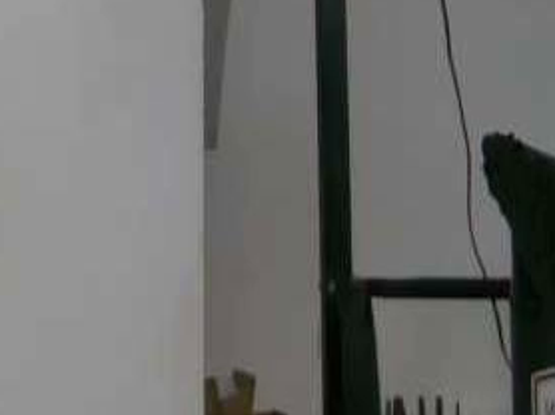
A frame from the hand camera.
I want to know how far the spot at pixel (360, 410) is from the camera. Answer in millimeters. 845 millimeters
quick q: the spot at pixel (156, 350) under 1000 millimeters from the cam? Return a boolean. true
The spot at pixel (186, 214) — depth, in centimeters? 49.7 centimeters
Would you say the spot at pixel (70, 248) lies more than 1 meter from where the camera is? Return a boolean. false
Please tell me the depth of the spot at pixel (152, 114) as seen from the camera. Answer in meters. 0.488 meters
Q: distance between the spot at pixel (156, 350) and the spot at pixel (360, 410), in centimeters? 42.2 centimeters
